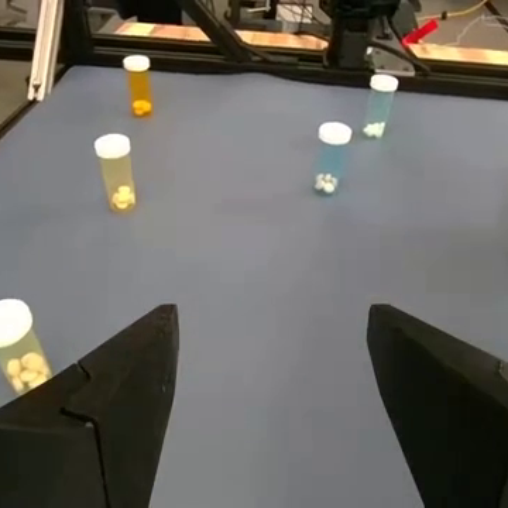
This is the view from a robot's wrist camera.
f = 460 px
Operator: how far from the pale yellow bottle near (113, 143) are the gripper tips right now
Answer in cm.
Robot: roughly 29.7cm
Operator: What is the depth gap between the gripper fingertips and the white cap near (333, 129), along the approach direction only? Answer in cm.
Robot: roughly 30.3cm
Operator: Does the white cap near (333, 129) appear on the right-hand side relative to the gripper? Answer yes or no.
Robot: yes
